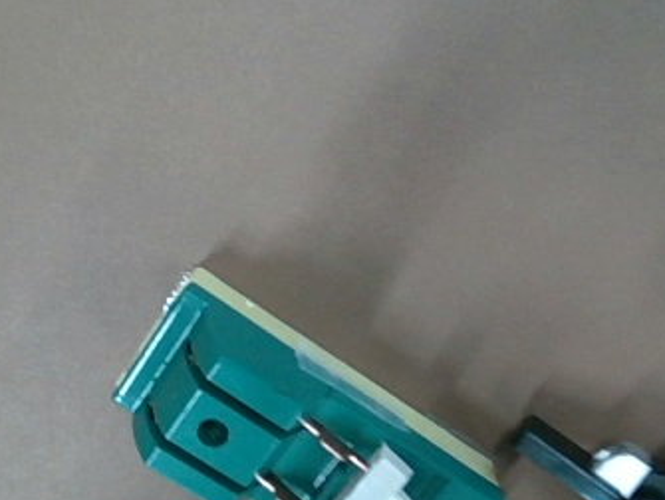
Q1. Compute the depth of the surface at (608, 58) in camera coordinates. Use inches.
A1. 8.8in

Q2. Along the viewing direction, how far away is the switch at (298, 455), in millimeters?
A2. 221mm

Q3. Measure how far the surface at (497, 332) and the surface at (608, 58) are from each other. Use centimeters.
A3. 8.8cm

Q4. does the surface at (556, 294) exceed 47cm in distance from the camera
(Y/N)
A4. N

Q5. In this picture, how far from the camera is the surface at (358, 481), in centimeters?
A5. 21.3cm

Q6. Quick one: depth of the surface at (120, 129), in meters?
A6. 0.237m

